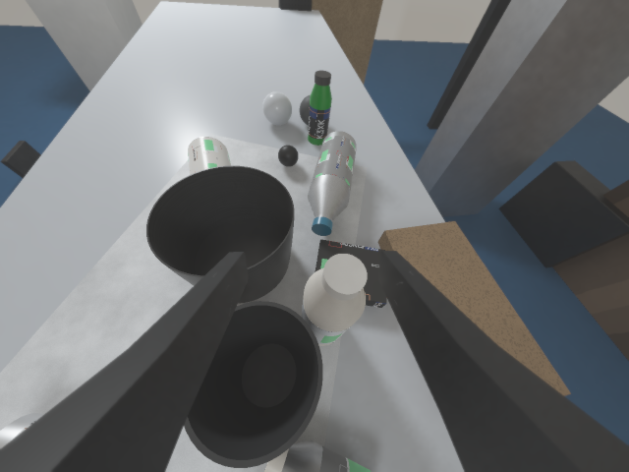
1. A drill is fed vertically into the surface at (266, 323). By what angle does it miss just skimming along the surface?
8 degrees
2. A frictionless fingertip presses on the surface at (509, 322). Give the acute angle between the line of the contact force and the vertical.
0 degrees
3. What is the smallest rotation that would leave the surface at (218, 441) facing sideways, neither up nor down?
3 degrees
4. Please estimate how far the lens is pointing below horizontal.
57 degrees
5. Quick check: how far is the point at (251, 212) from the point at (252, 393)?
0.234 m
